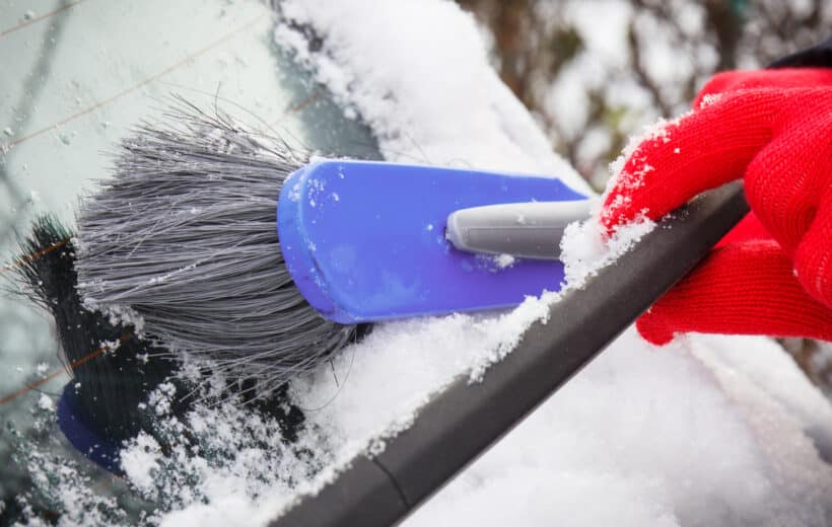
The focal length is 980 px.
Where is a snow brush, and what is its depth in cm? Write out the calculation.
Location: (301, 243)
Endpoints: (78, 243), (585, 215)
Size in pixels = sqrt((585 - 78)**2 + (243 - 215)**2) = 508 px
Real size ~ 21.0 cm
Distance = focal length * real size / size in pixels = 980 * 21.0 / 508 = 40.5 cm
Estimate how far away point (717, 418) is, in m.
0.468
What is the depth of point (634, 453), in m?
0.446
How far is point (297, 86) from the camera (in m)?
0.487
